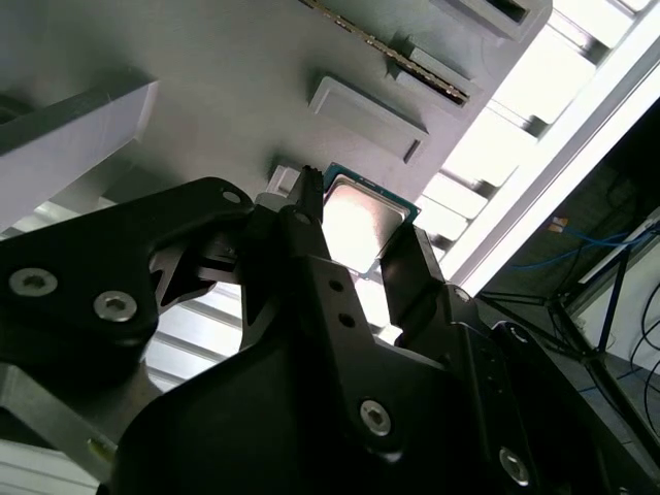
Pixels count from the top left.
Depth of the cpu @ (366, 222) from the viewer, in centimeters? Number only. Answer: 15.9
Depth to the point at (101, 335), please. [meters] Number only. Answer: 0.065
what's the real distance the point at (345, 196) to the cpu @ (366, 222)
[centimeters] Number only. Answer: 1.3
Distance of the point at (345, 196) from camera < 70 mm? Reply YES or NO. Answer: NO
